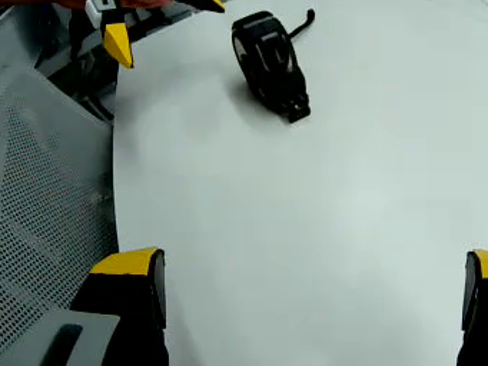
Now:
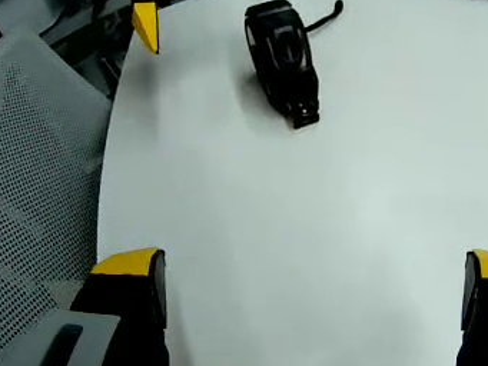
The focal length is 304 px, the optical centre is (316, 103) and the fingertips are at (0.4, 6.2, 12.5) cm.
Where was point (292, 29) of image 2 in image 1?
[277, 35]
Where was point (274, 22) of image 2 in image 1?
[260, 30]
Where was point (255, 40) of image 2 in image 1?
[244, 49]
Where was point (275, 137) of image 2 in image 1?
[271, 134]
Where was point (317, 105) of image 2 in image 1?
[307, 99]
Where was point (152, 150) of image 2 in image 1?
[159, 162]
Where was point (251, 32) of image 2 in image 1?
[239, 42]
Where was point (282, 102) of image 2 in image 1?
[275, 101]
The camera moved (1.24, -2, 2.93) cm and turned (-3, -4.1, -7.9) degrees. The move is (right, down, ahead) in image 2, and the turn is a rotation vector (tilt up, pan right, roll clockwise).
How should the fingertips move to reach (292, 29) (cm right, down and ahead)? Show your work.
In image 1: (277, 35)
Lens distortion: small
Without the rotation = (277, 35) rotated by (3, 4.1, 7.9) degrees = (309, 15)
Parallax in x = 309 − 292 = 17 px
Pixels from centre = 309 − 316 = -7 px
Depth = (focal length × move right − pixels from centre × move ahead) / parallax = (304 × 1.24 − (-7) × 2.93) / 17 = (376.96 − (-20.51)) / 17 = 397.47 / 17 = 23.4 cm
Right of the camera ≈ -1.9 cm
Down from the camera ≈ -5.9 cm
From the fingertips = (right, down, depth) − fingertips = (-1.9, -5.9, 23.4) − (0.4, 6.2, 12.5) = (-2.3, -12.1, 10.9) cm
Between the fingers? no
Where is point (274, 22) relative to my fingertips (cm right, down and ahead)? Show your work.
In image 1: (260, 30)
Lens distortion: small
Without the rotation = (260, 30) rotated by (3, 4.1, 7.9) degrees = (293, 8)
Parallax in x = 293 − 274 = 19 px
Pixels from centre = 293 − 316 = -23 px
Depth = (focal length × move right − pixels from centre × move ahead) / parallax = (304 × 1.24 − (-23) × 2.93) / 19 = (376.96 − (-67.39)) / 19 = 444.35 / 19 = 23.4 cm
Right of the camera ≈ -3.4 cm
Down from the camera ≈ -6.5 cm
From the fingertips = (right, down, depth) − fingertips = (-3.4, -6.5, 23.4) − (0.4, 6.2, 12.5) = (-3.8, -12.7, 10.9) cm
Between the fingers? no
